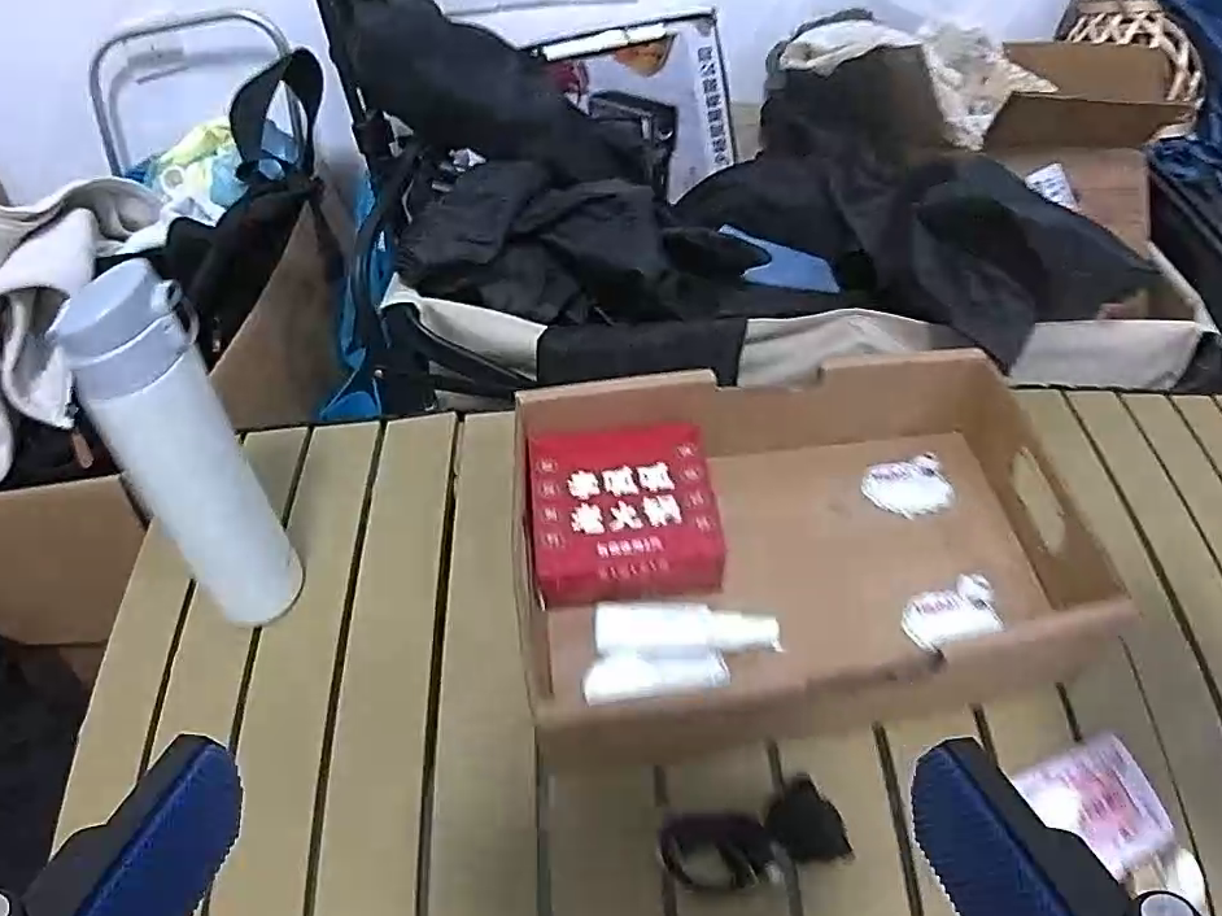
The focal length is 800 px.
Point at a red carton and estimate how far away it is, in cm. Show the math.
Location: (625, 520)
Edges: (531, 522), (717, 504)
Size in the image = √((717 − 531)² + (522 − 504)²) = 187 px
True size ≈ 10.5 cm
Depth = focal length × true size ÷ size in the image = 800 × 10.5 ÷ 187 = 44.9 cm
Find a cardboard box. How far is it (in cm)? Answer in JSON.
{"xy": [820, 555], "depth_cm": 46.0}
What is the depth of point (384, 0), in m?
0.628
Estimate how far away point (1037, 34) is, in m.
0.774
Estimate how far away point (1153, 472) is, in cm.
48.4
